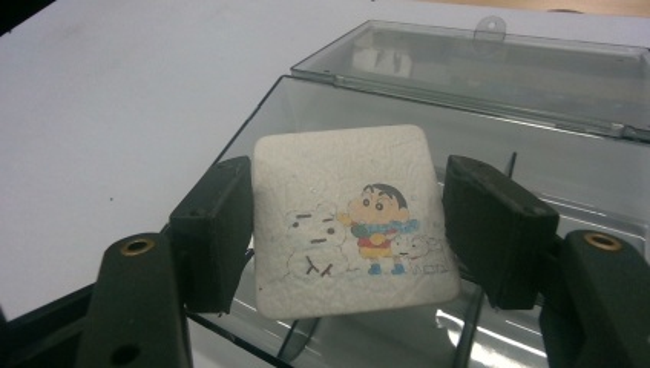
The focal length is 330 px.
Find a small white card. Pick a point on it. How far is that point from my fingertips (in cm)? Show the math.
Where the fingertips would meet: pixel (350, 203), depth ≈ 11.2 cm
Small white card: pixel (353, 253), depth ≈ 8.7 cm
Forward = object depth - fingertip depth = 8.7 - 11.2 = -2.5 cm
Right of the fingertips ≈ -0.1 cm
Down from the fingertips ≈ 1.2 cm
Total distance = √(forward² + right² + down²) = √((-2.5)² + (-0.1)² + 1.2²) = 2.8 cm
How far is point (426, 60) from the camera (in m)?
0.233
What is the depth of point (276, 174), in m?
0.095
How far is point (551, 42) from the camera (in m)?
0.226
